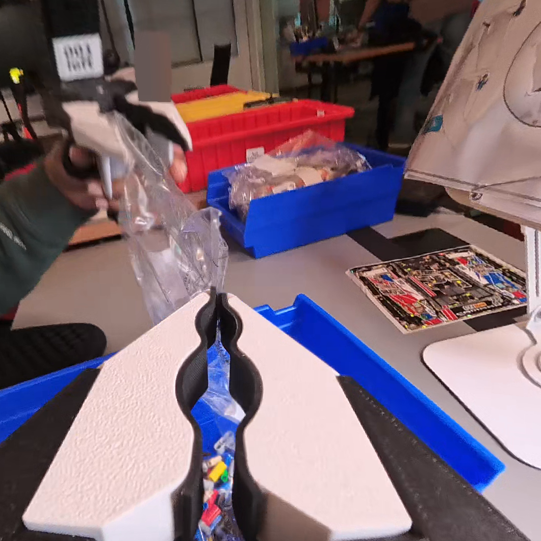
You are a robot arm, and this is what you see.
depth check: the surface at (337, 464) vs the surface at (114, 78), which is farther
In this photo, of the surface at (337, 464) and the surface at (114, 78), the more distant one is the surface at (114, 78).
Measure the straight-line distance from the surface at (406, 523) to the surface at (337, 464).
From the surface at (406, 523) to the surface at (337, 464) it is 0.5 in.
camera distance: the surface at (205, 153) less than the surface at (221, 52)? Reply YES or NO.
YES
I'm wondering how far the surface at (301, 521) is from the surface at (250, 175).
A straight line from the surface at (250, 175) to the surface at (301, 521) would be 28.7 in long.
